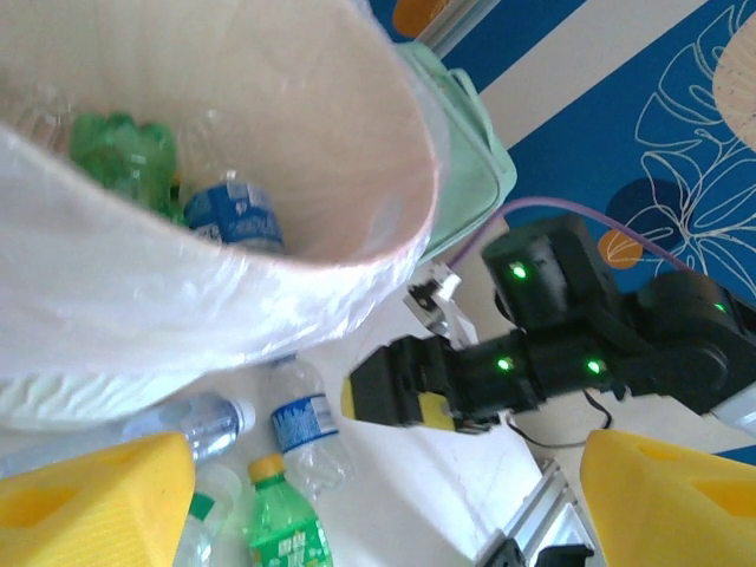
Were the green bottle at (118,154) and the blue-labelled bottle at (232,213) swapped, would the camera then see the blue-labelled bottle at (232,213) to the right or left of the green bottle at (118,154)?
left
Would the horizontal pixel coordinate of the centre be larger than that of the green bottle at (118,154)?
yes
